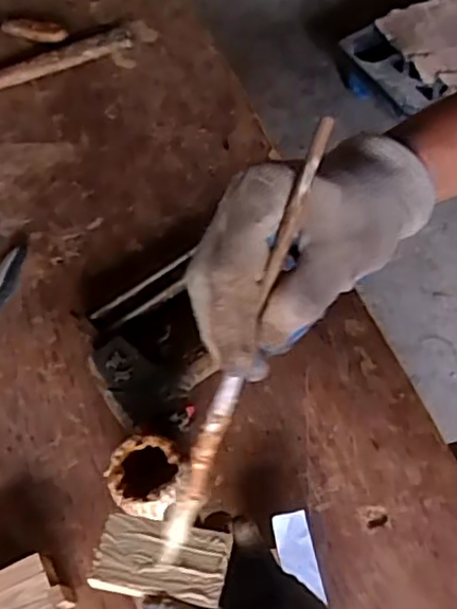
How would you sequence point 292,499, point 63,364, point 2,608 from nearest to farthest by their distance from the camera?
1. point 2,608
2. point 292,499
3. point 63,364

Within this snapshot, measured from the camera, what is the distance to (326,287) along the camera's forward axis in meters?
0.33

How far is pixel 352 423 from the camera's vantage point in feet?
2.14

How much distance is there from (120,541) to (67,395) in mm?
283

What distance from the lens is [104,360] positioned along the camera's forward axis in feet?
2.10

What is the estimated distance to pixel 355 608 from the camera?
0.57 metres

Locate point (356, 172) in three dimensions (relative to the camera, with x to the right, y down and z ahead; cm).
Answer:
(6.8, -7.0, 35.6)

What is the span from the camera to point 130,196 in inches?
31.06

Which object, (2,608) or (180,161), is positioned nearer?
(2,608)

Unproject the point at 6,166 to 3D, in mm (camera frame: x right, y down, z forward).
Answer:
(-263, -163, 813)

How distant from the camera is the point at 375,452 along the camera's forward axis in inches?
24.95

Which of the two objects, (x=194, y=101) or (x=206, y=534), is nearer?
(x=206, y=534)

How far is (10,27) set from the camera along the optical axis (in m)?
0.90

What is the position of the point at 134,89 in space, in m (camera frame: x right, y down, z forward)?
(-0.118, -0.270, 0.862)

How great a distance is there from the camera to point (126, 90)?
34.02 inches

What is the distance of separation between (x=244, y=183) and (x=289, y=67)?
1726 mm

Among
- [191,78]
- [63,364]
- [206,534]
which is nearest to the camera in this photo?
[206,534]

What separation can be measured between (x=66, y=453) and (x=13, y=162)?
0.37m

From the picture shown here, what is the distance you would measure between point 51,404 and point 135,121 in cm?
36.7

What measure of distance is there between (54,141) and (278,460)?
47.7 cm

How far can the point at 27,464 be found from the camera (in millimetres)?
643

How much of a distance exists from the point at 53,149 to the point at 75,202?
0.09m

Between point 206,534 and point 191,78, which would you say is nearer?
point 206,534
